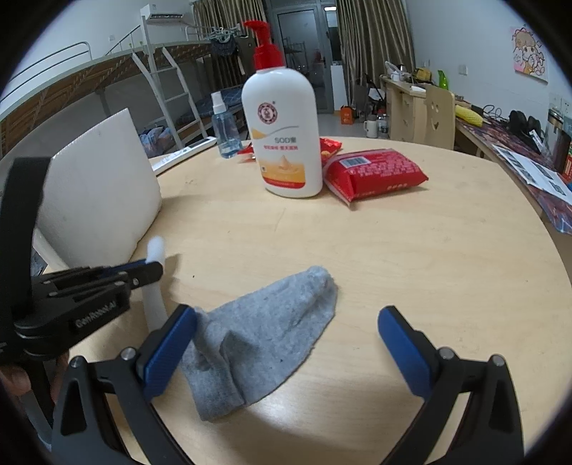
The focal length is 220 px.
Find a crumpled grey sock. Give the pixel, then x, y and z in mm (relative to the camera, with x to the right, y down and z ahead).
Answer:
[272,329], at (-9, 56, 135)

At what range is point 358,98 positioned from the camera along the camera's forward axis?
7.675ft

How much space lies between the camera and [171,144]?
161.3 cm

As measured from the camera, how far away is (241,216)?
24.4cm

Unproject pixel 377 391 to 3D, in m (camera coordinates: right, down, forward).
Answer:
(0.056, 0.091, 0.104)

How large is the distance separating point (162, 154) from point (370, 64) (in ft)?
9.881

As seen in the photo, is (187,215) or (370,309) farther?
(187,215)

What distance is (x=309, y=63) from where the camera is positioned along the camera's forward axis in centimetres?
258.8

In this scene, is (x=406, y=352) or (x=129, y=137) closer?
(x=406, y=352)

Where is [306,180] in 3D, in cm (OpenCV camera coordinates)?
(2.2, -6.7, 22.7)

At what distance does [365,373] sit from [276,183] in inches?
8.14

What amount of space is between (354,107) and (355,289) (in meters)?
3.204

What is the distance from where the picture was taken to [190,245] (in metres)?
0.223

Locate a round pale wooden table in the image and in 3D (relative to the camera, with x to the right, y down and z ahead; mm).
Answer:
(411,250), at (112, 7, 174)

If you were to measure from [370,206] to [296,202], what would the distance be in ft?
0.271

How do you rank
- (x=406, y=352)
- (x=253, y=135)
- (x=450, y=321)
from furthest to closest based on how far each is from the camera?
(x=253, y=135)
(x=450, y=321)
(x=406, y=352)

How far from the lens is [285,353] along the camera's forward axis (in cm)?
12.6

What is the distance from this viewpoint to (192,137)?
5.950 feet

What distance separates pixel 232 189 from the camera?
292mm
